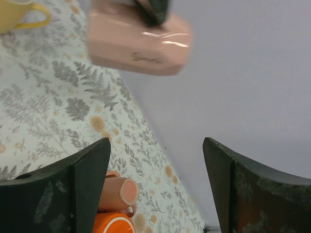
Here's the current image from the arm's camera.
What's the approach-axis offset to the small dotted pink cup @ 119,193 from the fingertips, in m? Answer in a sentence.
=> Along where the gripper points, the separation between its tips and the small dotted pink cup @ 119,193 is 0.029 m.
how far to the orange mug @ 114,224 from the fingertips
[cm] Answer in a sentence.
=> The distance from the fingertips to the orange mug @ 114,224 is 21.6 cm.
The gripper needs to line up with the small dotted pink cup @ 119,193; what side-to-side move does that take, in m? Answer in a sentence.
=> Relative to the jaws, the side-to-side position of the small dotted pink cup @ 119,193 is 0.063 m to the left.
